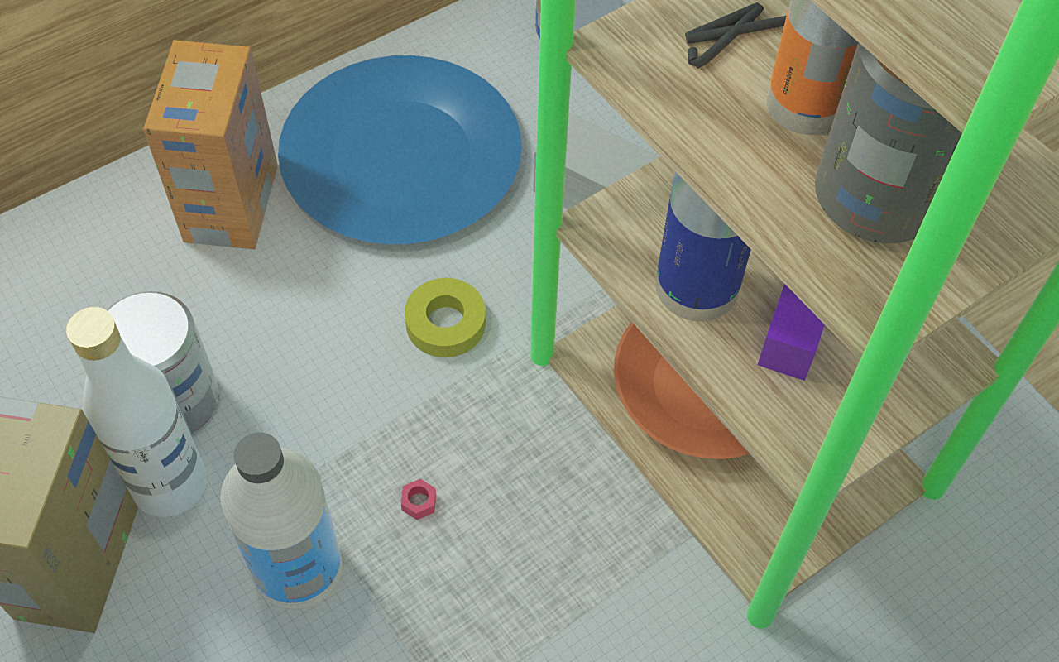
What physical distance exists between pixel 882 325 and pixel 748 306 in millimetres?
276

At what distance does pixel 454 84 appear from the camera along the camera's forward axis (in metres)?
1.249

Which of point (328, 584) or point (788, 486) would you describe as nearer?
point (788, 486)

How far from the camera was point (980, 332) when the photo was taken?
203.0 centimetres

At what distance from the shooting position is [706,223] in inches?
31.94

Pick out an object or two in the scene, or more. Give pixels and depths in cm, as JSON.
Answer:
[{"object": "bottle", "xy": [136, 419], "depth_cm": 90.5}, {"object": "box", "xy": [58, 516], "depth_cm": 88.0}]

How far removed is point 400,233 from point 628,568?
0.357 m

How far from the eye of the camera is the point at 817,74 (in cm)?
71.6

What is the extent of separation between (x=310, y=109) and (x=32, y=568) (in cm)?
52.3

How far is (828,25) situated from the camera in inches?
27.06

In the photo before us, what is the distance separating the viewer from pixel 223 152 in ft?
3.438

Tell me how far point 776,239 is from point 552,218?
24.3 cm

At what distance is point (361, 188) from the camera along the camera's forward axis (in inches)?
46.98

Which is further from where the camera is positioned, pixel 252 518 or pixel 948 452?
pixel 948 452

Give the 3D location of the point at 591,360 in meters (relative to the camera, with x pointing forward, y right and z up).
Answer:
(1.098, 0.052, -0.024)

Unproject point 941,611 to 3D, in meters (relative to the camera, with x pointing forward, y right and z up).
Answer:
(0.997, 0.310, -0.211)

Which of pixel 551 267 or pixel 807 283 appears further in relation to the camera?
pixel 551 267

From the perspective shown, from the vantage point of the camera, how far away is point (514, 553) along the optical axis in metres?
1.016
